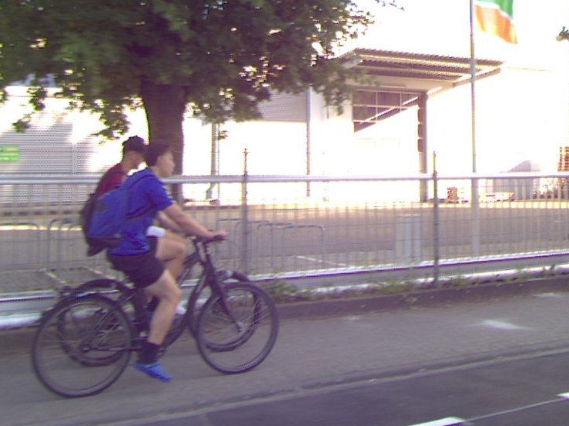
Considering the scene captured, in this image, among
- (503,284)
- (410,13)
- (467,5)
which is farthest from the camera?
(410,13)

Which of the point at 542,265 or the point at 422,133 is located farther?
the point at 422,133

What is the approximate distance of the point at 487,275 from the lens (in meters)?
9.46

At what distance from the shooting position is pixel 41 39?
7591mm

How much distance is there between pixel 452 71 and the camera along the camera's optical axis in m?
34.0

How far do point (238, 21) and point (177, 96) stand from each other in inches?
43.4

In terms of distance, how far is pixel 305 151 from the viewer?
104 ft

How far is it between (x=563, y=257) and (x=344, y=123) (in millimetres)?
22192

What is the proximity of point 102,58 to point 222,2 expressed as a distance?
231cm

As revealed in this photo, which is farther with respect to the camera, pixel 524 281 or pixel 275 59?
pixel 524 281

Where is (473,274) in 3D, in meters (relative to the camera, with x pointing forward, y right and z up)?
(9.72, 2.44, -0.77)

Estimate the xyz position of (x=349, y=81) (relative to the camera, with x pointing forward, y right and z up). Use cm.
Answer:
(998, 88, 168)

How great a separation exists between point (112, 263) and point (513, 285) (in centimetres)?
550

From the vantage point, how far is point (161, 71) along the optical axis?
294 inches

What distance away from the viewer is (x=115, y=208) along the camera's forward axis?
18.4 feet

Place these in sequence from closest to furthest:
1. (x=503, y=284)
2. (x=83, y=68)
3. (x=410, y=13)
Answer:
1. (x=83, y=68)
2. (x=503, y=284)
3. (x=410, y=13)

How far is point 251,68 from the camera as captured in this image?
10.2 meters

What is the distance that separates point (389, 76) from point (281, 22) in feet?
82.9

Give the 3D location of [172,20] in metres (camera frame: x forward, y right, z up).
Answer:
(6.80, -1.00, 1.66)

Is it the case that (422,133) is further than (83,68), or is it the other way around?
(422,133)

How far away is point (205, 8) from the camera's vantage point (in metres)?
7.70

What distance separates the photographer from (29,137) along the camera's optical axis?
2714 cm

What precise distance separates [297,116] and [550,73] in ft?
47.6
